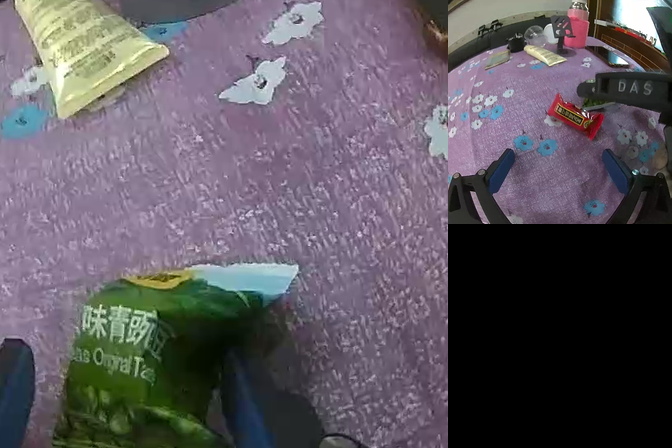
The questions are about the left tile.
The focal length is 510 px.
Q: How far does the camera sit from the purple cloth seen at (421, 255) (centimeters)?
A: It's 12.6 centimeters away.
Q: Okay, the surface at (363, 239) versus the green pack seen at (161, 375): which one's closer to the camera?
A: Should be the green pack seen at (161, 375).
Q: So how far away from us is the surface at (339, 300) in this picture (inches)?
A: 5.0 inches from the camera.
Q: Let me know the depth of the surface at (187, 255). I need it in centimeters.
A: I'd say 14.9 centimeters.
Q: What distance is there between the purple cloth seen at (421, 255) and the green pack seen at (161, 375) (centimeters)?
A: It's about 7.2 centimeters.
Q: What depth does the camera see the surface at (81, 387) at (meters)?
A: The surface at (81, 387) sits about 0.104 meters away.
